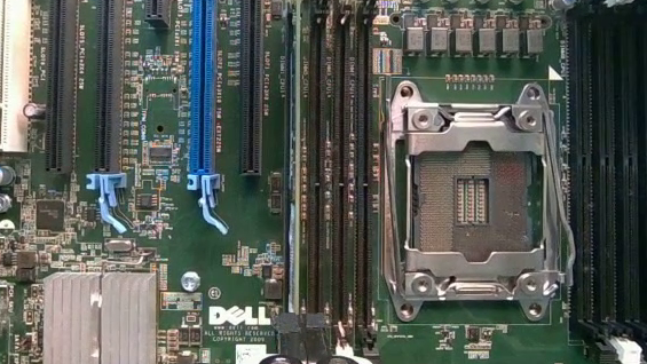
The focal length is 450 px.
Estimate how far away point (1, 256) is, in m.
0.194
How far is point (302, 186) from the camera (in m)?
0.193
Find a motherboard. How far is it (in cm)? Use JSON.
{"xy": [241, 104], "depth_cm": 19.4}
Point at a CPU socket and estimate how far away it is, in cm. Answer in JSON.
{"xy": [475, 221], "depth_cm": 19.4}
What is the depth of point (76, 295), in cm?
18.3
